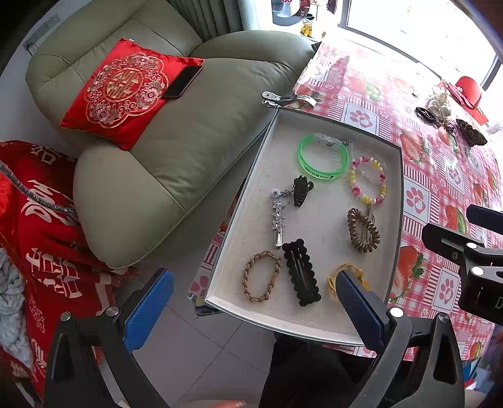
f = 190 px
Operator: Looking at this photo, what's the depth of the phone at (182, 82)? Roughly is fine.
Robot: It's 49 centimetres away.
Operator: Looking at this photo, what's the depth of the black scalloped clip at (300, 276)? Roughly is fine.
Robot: It's 22 centimetres away.
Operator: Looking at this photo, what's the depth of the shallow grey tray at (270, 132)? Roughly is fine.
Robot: It's 27 centimetres away.
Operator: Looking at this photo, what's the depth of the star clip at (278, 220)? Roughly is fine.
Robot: It's 24 centimetres away.
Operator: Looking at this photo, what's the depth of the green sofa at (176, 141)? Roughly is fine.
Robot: It's 44 centimetres away.
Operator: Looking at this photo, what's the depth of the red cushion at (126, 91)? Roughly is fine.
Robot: It's 42 centimetres away.
